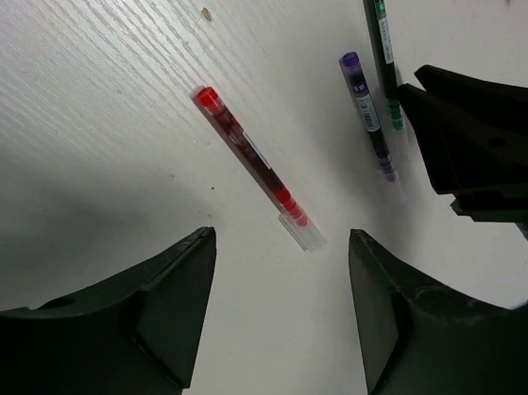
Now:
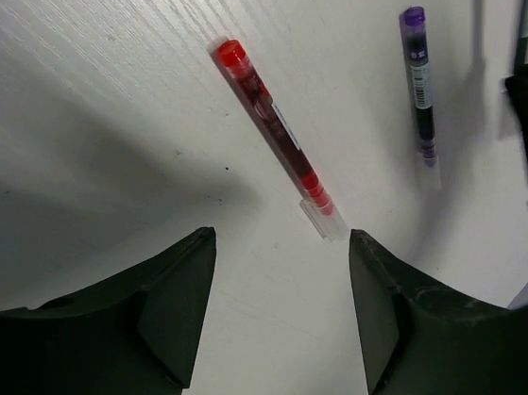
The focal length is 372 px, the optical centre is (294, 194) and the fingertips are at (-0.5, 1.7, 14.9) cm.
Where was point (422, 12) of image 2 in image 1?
[356, 55]
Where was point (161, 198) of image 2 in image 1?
[160, 214]
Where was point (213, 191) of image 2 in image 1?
[203, 208]
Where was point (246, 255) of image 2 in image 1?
[236, 266]
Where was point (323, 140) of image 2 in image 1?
[290, 161]
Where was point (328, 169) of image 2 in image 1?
[298, 186]
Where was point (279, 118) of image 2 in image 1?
[250, 143]
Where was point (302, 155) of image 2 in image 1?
[273, 173]
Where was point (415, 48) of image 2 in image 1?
[356, 83]
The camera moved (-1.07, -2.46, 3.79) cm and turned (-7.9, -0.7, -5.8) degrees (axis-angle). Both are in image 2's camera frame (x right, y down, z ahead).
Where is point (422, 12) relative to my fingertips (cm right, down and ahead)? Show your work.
Same point in image 1: (356, 55)
Lens distortion: small
With the camera's turn undone = (356, 55) rotated by (7.9, 0.7, 5.8) degrees = (382, 1)
Shift in x = 382 − 422 = -40 px
Pixels from centre = 382 − 294 = 88 px
Depth = (focal length × move right − pixels from centre × move ahead) / shift = (372 × (-1.07) − 88 × 3.79) / (-40) = (-398.04 − 333.52) / (-40) = -731.56 / (-40) = 18.3 cm
Right of the camera ≈ 6.4 cm
Down from the camera ≈ -9.1 cm
From the fingertips = (right, down, depth) − fingertips = (6.4, -9.1, 18.3) − (-0.5, 1.7, 14.9) = (6.9, -10.8, 3.4) cm
Would the fingertips close on that exact spot? no
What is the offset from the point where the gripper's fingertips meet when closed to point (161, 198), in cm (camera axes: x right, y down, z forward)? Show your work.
Same point in image 1: (160, 214)
Lens distortion: small
With the camera's turn undone = (160, 214) rotated by (7.9, 0.7, 5.8) degrees = (166, 149)
Shift in y = 149 − 198 = -49 px
Pixels from centre = 149 − 194 = -45 px
Depth = (focal length × move down − pixels from centre × move ahead) / shift = (372 × (-2.46) − (-45) × 3.79) / (-49) = (-915.12 − (-170.55)) / (-49) = -744.57 / (-49) = 15.2 cm
Right of the camera = (x − centre x) × depth / focal length = (161 − 294) × 15.2 / 372 = -5.4 cm
Down from the camera = (y − centre y) × depth / focal length = (198 − 194) × 15.2 / 372 = 0.2 cm
From the fingertips = (right, down, depth) − fingertips = (-5.4, 0.2, 15.2) − (-0.5, 1.7, 14.9) = (-4.9, -1.5, 0.3) cm
Would the fingertips close on that exact spot? maybe
